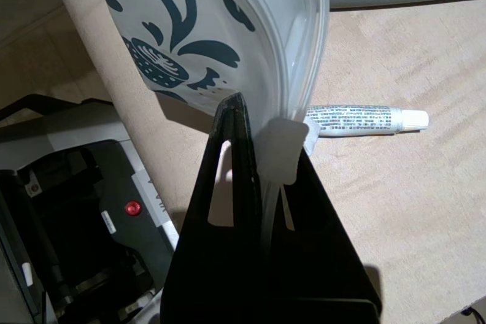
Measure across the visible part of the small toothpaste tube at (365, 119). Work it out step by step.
Physical size ~ 5.4 cm
Edges: (312, 121), (428, 118)
Size in the image = sqrt((428 - 312)**2 + (121 - 118)**2) = 116 px
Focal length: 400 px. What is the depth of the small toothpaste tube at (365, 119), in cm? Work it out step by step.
Depth = focal length * physical size / size in the image = 400 * 5.4 / 116 = 18.6 cm
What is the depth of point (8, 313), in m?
0.316
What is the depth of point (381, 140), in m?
0.192
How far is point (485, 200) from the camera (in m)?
0.183
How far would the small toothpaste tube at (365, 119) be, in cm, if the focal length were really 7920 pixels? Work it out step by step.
Depth = focal length * physical size / size in the image = 7920 * 5.4 / 116 = 368.7 cm
